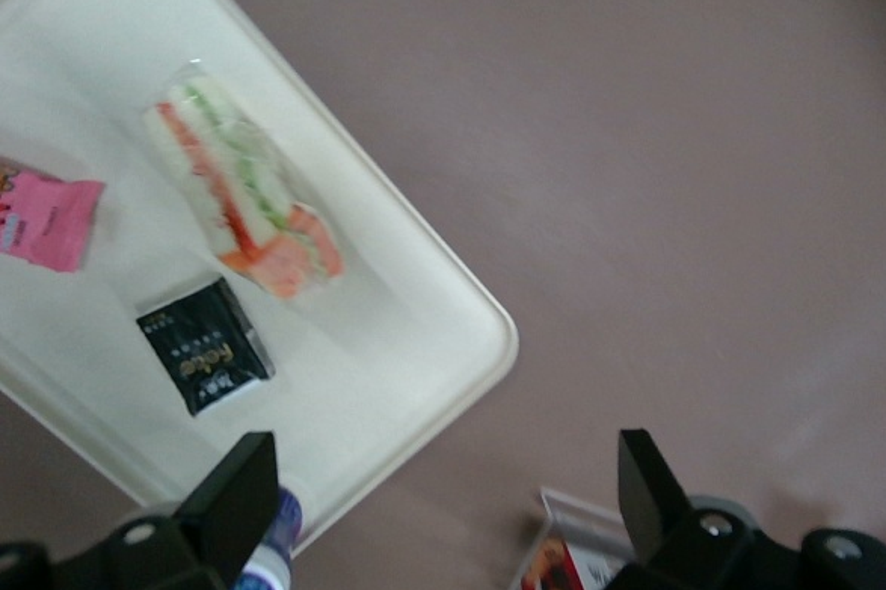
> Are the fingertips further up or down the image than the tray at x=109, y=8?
Down.
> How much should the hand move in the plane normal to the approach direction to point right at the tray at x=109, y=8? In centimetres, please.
21.9 cm left and 16.4 cm up.
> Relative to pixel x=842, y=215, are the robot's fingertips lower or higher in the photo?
Lower.
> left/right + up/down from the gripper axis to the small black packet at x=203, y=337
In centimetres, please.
16.7 cm left and 3.4 cm down.
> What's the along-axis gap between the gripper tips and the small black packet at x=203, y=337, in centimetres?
19.6 cm.
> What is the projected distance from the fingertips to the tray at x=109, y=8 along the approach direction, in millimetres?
211 mm.
